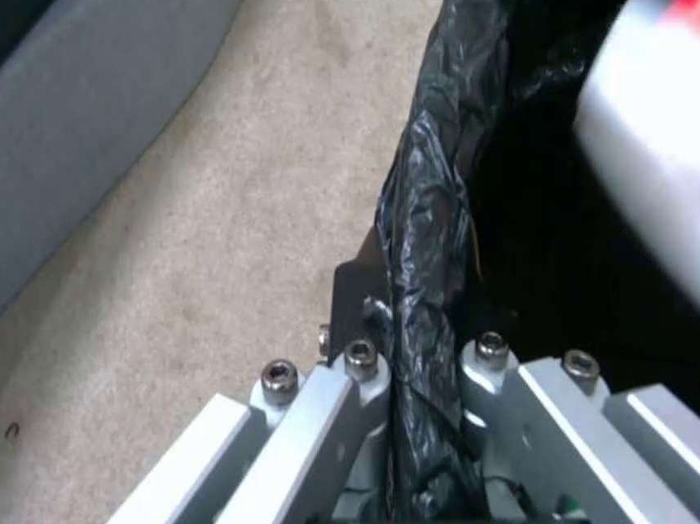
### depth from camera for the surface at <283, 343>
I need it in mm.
438 millimetres, roughly.

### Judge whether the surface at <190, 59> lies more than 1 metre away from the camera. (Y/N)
N

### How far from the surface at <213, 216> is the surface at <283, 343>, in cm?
They're about 18.1 centimetres apart.

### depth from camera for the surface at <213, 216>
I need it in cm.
The depth is 52.9 centimetres.

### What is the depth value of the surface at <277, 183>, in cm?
It's about 53.4 centimetres away.

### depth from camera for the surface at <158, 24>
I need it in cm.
Somewhere near 55.2 centimetres.

